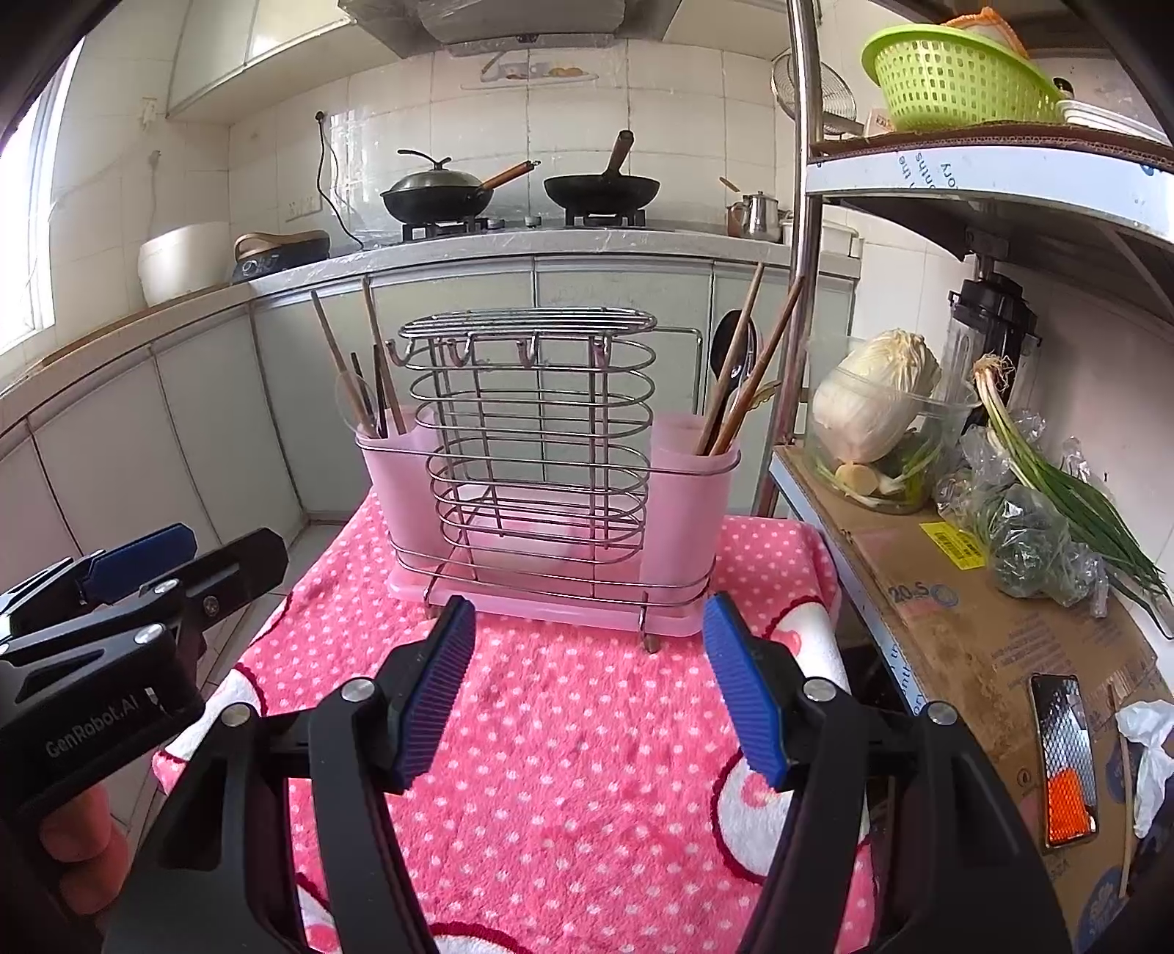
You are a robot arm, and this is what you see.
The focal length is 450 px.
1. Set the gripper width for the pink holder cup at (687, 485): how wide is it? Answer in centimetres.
About 5.2 cm
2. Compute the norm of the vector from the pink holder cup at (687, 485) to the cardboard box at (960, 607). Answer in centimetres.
About 30.6 cm
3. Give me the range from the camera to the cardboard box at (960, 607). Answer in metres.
About 0.301 m
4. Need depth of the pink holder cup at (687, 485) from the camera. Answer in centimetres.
About 26.9 cm
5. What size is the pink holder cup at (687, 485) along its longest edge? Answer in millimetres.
About 136 mm
